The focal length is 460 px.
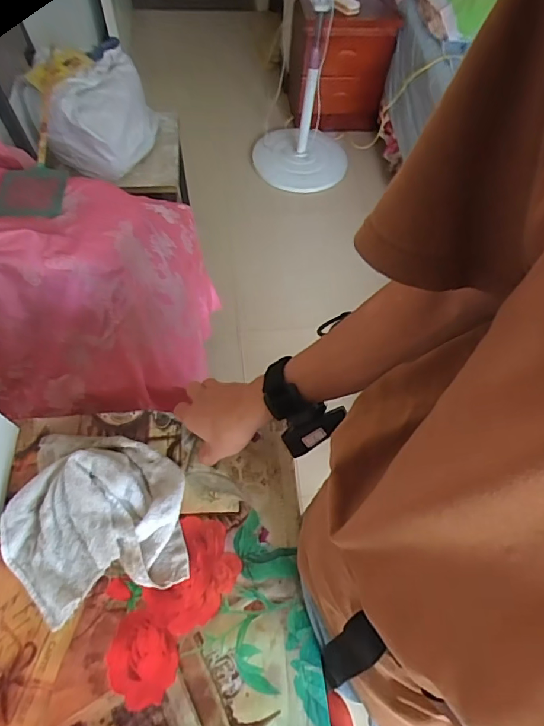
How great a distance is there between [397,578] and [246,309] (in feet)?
4.515

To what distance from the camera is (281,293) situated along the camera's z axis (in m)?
1.677

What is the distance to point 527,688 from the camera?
0.700ft

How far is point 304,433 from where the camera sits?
45.6 centimetres

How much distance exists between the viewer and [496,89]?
0.196 m

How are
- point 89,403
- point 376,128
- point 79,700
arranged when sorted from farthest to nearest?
point 376,128 > point 89,403 > point 79,700

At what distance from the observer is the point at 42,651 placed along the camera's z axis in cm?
45.8

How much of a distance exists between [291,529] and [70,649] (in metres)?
0.255

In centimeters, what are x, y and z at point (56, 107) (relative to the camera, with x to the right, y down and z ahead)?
(-53.0, -62.7, 112.0)

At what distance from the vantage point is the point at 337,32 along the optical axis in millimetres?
1643

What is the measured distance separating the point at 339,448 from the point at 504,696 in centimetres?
17.8

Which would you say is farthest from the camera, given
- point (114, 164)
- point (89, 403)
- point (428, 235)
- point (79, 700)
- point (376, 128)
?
point (376, 128)

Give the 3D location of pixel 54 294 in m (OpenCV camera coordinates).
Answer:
(-0.390, -0.123, 0.818)

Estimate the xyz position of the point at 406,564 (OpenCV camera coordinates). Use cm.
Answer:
(8.1, 12.1, 27.3)

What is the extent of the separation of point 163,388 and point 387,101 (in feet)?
5.489

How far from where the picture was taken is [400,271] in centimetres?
27.4

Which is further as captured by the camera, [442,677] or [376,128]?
[376,128]

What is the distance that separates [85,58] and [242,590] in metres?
1.293

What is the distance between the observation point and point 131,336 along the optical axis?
0.885 metres

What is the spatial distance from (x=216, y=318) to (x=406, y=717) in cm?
128.0

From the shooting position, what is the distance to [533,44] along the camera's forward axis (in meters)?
0.180
